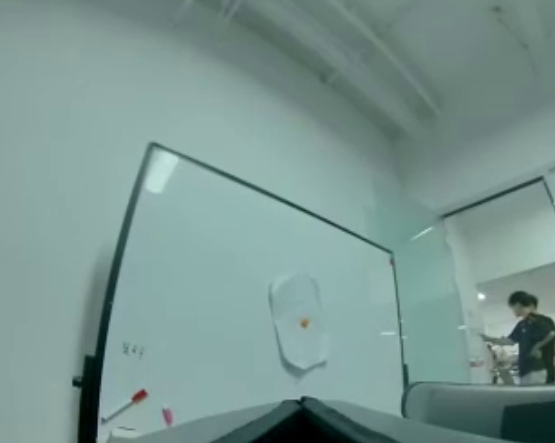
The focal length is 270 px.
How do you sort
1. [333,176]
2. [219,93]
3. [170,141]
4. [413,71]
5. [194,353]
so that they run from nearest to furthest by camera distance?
[194,353]
[170,141]
[219,93]
[333,176]
[413,71]

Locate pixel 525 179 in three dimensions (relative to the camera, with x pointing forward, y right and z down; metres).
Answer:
(1.731, 1.959, -0.406)

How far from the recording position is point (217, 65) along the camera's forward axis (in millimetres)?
1651

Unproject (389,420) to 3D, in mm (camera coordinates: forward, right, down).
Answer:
(72, 38, 66)

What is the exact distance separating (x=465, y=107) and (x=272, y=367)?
2868 mm

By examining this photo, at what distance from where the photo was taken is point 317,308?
0.877 m

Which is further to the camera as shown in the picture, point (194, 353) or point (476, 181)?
point (476, 181)

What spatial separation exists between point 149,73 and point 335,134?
1446mm

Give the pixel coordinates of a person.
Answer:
[532,335]

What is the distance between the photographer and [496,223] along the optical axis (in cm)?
213.1

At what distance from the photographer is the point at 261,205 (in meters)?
0.913

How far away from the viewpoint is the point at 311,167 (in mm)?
1810

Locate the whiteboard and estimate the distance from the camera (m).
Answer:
(246, 328), 0.698 m

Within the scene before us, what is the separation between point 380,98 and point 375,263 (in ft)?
5.941

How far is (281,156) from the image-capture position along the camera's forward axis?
5.429 feet

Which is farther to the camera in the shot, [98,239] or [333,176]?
[333,176]

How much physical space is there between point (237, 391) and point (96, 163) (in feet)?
3.190

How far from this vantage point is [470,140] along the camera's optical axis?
2.156 meters

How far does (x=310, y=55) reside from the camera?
2300mm
